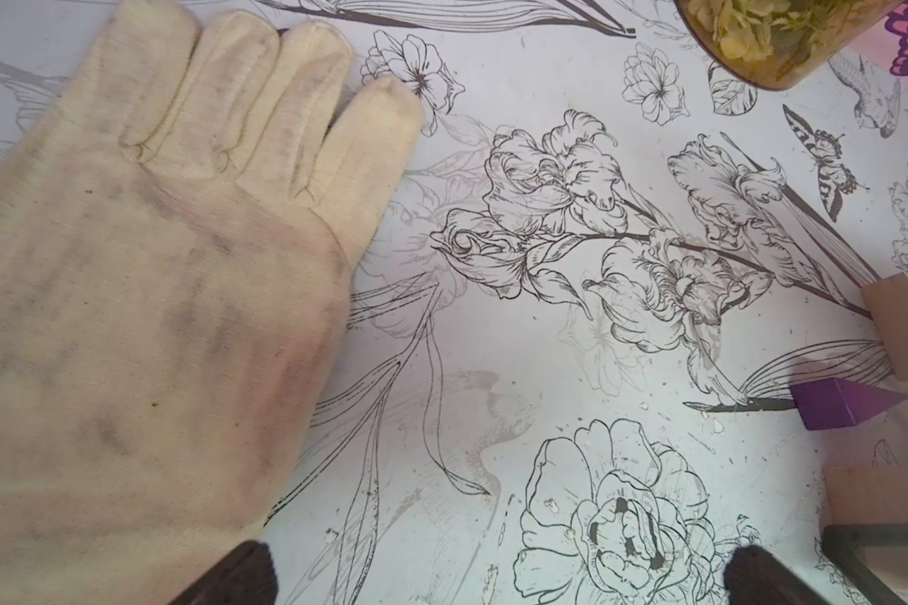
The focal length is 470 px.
Aligning the TCP with the beige glove at x=95, y=358 requires a shift to the left.
To be level with the beige glove at x=95, y=358, the gripper must still advance 7.9cm.
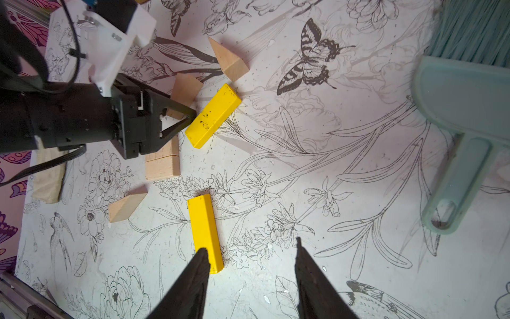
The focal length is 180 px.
Aligning the TCP with the teal hand brush at x=461, y=83 requires a shift to the right.
To be level with the teal hand brush at x=461, y=83, the gripper must still advance 10.1cm.
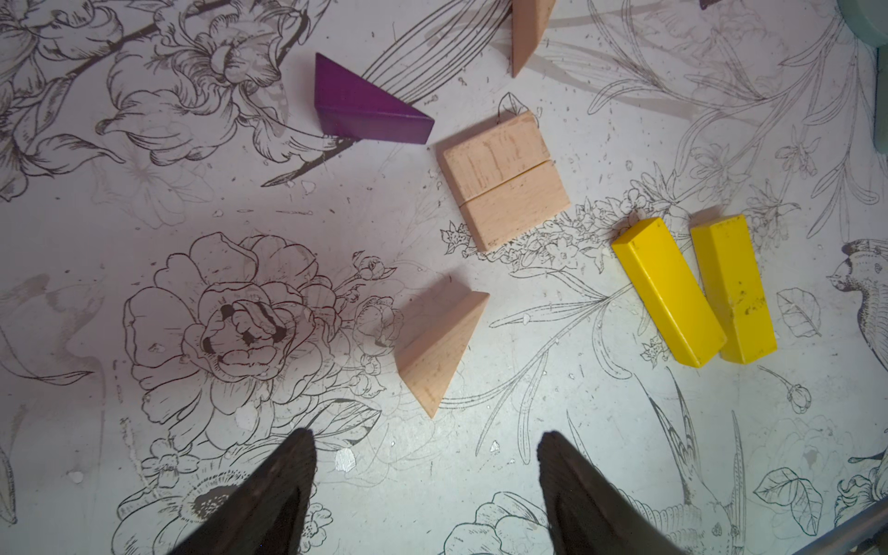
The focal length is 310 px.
Aligning the TCP with the short yellow bar at x=645, y=247 requires a shift to the right.
To be level with the short yellow bar at x=645, y=247, the gripper must still advance 11.7cm.
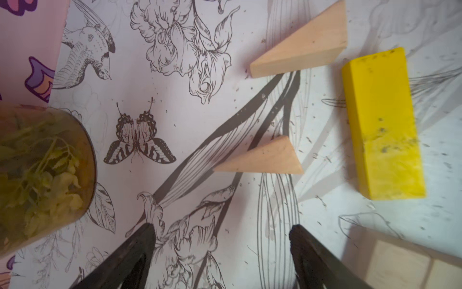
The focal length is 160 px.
Aligning the TCP with the long yellow bar at x=376, y=81 requires a shift to the right.
To be level with the long yellow bar at x=376, y=81, the gripper must still advance 4.9cm.
